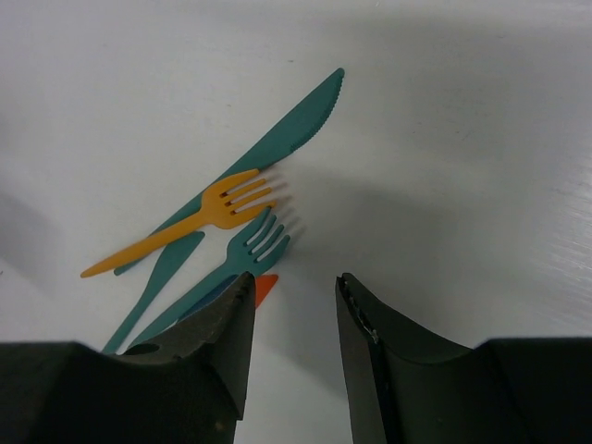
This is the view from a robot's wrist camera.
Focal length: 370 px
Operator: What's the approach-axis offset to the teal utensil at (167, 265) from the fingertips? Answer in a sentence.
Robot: Only counting the approach direction, the teal utensil at (167, 265) is forward of the fingertip plane by 3.9 cm.
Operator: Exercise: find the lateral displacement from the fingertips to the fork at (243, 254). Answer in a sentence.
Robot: Compared with the fingertips, the fork at (243, 254) sits off to the side by 2.5 cm to the left.
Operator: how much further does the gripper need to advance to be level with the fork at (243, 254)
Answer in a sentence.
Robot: The forward offset of the fork at (243, 254) from the gripper's fingertips along the tool axis is 2.5 cm.
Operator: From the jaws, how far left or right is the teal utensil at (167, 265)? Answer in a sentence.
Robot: The side-to-side move that centers the gripper on the teal utensil at (167, 265) is 7.3 cm to the left.
